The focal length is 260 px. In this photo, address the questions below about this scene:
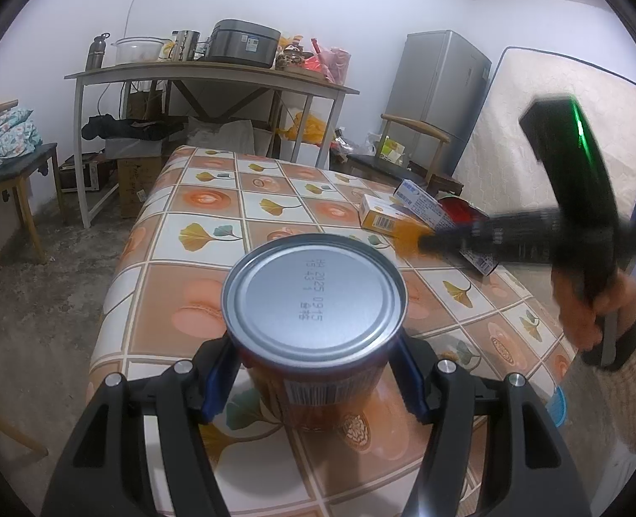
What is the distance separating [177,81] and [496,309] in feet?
6.62

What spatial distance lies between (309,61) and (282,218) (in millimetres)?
966

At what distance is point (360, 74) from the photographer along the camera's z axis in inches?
72.69

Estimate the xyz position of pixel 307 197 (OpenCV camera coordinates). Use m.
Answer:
(-0.018, -0.101, 0.422)

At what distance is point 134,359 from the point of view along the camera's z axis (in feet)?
0.39

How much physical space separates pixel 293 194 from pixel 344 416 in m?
0.37

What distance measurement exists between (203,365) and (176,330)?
9.5cm

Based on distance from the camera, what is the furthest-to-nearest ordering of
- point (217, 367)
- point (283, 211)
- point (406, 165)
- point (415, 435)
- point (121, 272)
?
point (406, 165)
point (283, 211)
point (121, 272)
point (415, 435)
point (217, 367)

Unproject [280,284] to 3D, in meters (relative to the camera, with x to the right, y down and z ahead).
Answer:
(-0.013, 0.009, 0.086)

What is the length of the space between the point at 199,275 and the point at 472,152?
212.9cm

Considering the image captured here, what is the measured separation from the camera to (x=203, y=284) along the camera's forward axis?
0.630 ft

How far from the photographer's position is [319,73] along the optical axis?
0.80m

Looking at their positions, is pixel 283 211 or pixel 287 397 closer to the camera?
pixel 287 397

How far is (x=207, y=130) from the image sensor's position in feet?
3.85

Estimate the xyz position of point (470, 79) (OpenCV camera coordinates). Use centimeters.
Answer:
(125.2, -144.7, 143.5)

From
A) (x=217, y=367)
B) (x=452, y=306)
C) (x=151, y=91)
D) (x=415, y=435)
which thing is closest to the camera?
(x=217, y=367)

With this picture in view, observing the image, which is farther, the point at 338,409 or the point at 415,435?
the point at 415,435

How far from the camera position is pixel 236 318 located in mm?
76

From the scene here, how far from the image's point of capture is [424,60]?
1.49 meters

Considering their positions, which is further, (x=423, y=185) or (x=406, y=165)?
(x=406, y=165)

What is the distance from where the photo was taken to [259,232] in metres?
0.29

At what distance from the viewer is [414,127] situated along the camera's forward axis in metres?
1.29

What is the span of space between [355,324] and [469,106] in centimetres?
234.6
